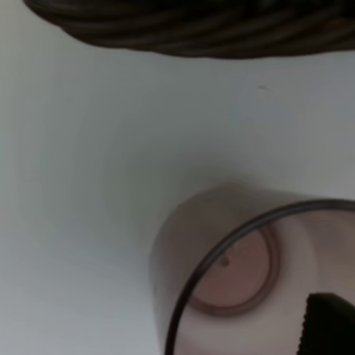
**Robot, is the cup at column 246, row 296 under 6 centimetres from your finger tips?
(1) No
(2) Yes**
1

